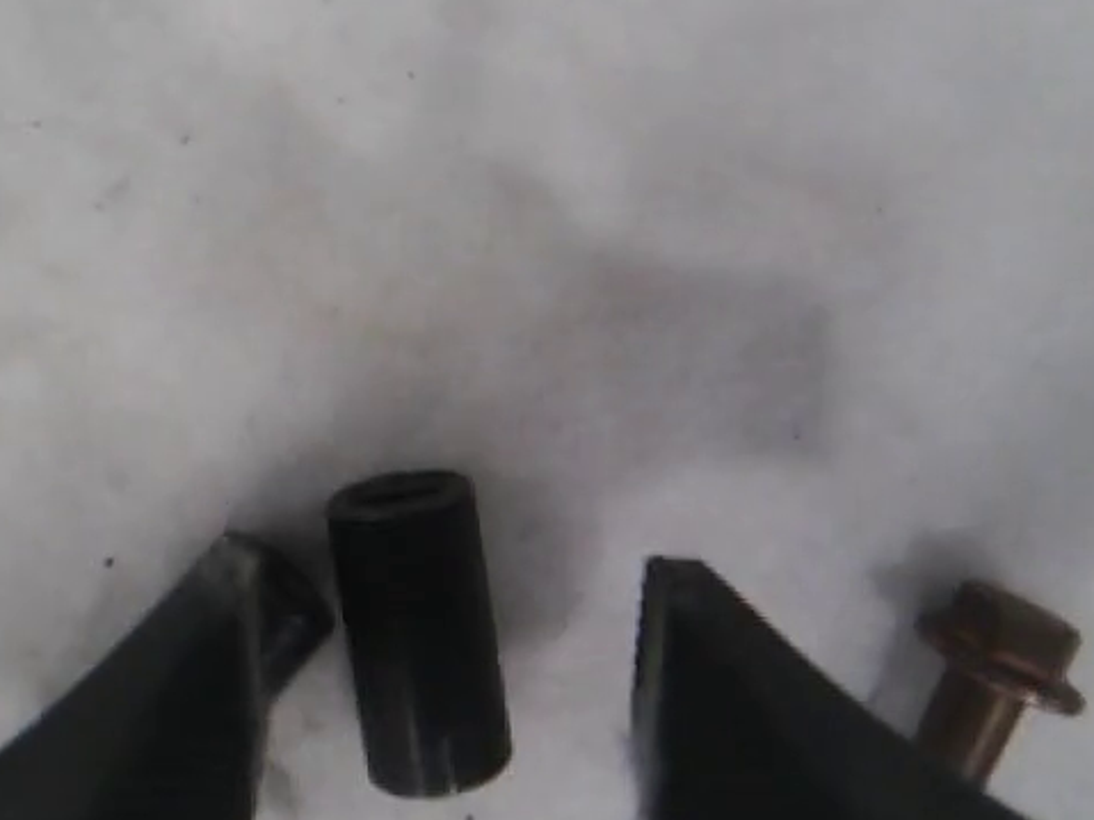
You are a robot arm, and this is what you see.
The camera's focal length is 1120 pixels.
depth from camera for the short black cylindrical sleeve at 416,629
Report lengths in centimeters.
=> 13.1 centimeters
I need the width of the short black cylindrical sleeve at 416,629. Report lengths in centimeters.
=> 1.8 centimeters
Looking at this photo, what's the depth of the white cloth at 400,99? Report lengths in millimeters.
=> 140 millimeters
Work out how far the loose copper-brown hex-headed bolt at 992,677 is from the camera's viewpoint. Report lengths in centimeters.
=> 14.4 centimeters
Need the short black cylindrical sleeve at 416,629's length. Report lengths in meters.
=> 0.038 meters
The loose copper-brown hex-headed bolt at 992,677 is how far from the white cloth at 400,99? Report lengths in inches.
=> 4.1 inches
